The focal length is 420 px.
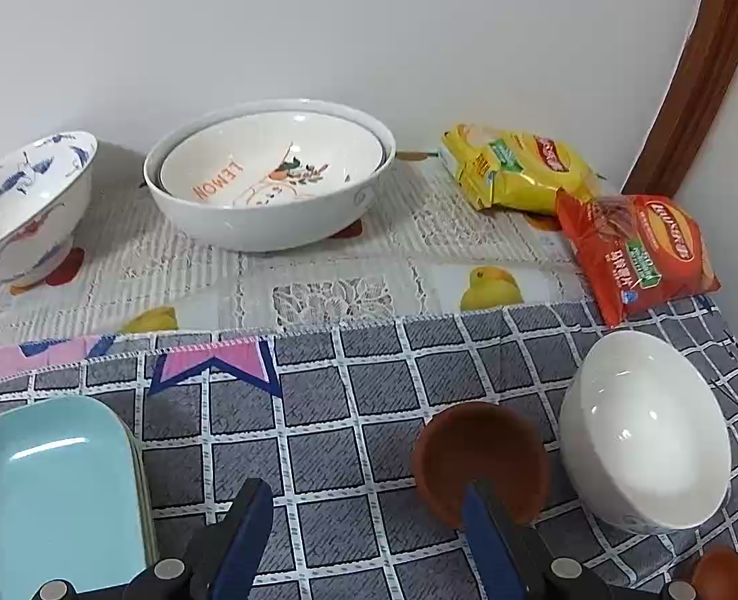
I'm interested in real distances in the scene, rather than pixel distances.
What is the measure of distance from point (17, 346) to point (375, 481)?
272 mm

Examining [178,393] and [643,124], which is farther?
[643,124]

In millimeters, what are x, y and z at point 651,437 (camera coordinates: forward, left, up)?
(217, -188, -81)

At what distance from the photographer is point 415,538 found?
18.3 centimetres

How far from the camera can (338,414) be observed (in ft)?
0.742

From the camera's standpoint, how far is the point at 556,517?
0.639 ft

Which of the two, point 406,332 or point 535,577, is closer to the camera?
point 535,577

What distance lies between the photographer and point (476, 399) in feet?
0.789

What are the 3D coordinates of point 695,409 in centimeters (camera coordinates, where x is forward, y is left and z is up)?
(20.2, -21.2, -5.8)

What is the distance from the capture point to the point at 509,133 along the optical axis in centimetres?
39.2

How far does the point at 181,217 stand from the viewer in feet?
0.838

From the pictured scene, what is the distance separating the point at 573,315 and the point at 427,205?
6.49 inches

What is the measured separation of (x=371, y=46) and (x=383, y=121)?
9.0cm

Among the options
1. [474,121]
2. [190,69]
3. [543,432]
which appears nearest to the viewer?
[543,432]

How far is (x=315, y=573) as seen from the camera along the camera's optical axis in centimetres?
16.6

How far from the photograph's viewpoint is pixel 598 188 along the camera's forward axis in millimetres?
395

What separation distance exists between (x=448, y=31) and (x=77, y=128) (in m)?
0.382

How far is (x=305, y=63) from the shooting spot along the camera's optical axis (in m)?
0.360

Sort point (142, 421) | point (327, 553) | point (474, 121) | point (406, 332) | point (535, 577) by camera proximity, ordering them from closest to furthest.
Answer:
point (535, 577) → point (327, 553) → point (142, 421) → point (406, 332) → point (474, 121)

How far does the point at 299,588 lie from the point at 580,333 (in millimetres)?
256

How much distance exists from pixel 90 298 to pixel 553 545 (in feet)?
1.176

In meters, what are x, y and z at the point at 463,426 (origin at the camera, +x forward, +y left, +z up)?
(0.203, -0.049, -0.064)

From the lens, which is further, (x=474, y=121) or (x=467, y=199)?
(x=474, y=121)
